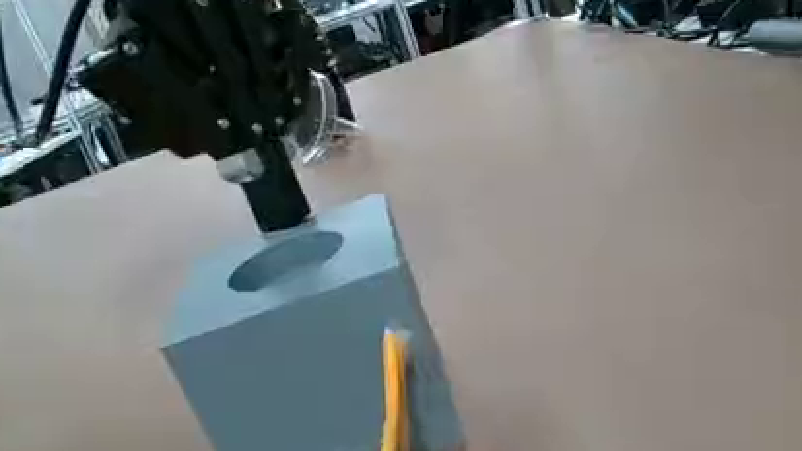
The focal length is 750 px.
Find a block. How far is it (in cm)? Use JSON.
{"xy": [278, 321], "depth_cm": 26.2}
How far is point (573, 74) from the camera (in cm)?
84.5
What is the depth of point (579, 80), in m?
0.817
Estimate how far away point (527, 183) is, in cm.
55.6
